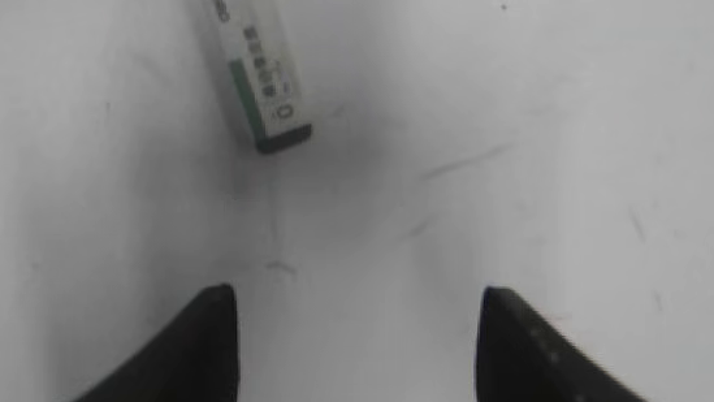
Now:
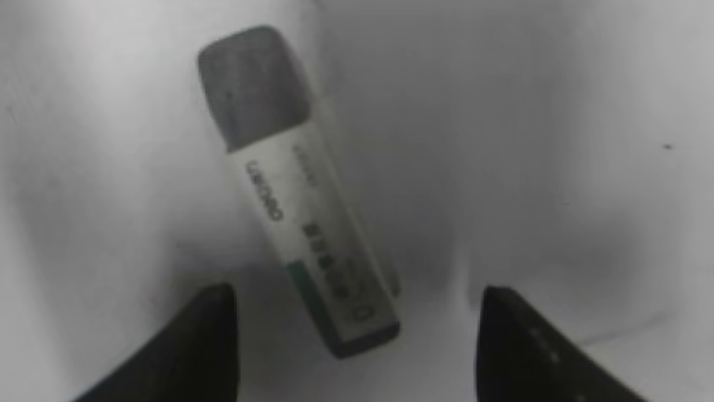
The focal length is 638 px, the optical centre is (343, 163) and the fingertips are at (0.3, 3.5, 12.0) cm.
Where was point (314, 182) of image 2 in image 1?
out of view
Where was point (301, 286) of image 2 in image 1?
[238, 82]
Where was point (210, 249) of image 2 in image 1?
[162, 65]
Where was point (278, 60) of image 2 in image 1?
out of view
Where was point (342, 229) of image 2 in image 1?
[274, 36]
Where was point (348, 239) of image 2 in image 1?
[278, 45]
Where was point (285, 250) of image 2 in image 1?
[229, 49]
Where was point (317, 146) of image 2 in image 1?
out of view
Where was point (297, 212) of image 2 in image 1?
[240, 16]
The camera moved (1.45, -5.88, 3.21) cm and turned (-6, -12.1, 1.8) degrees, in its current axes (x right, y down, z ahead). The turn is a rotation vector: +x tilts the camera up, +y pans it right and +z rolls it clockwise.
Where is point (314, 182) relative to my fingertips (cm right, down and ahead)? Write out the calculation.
Match in image 1: out of view, so can't triangulate
Depth ≈ 11.4 cm
Right of the camera = (x − centre x) × depth ÷ focal length = (314 − 343) × 11.4 ÷ 638 = -0.5 cm
Down from the camera = (y − centre y) × depth ÷ focal length = (182 − 163) × 11.4 ÷ 638 = 0.3 cm
From the fingertips = (right, down, depth) − fingertips = (-0.5, 0.3, 11.4) − (0.3, 3.5, 12.0) = (-0.8, -3.2, -0.6) cm
Between the fingers? no
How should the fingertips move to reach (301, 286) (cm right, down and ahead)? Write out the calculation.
Match in image 1: (238, 82)
Lens distortion: small
Corrected for the turn = (238, 82) rotated by (6, 12.1, -1.8) degrees = (370, 15)
Shift in y = 15 − 286 = -271 px
Pixels from centre = 15 − 163 = -148 px
Depth = (focal length × move down − pixels from centre × move ahead) ÷ shift = (638 × (-5.88) − (-148) × 3.21) ÷ (-271) = (-3751.44 − (-475.08)) ÷ (-271) = -3276.36 ÷ (-271) = 12.1 cm
Right of the camera = (x − centre x) × depth ÷ focal length = (301 − 343) × 12.1 ÷ 638 = -0.8 cm
Down from the camera = (y − centre y) × depth ÷ focal length = (286 − 163) × 12.1 ÷ 638 = 2.3 cm
From the fingertips = (right, down, depth) − fingertips = (-0.8, 2.3, 12.1) − (0.3, 3.5, 12.0) = (-1.1, -1.2, 0.1) cm
Between the fingers? maybe
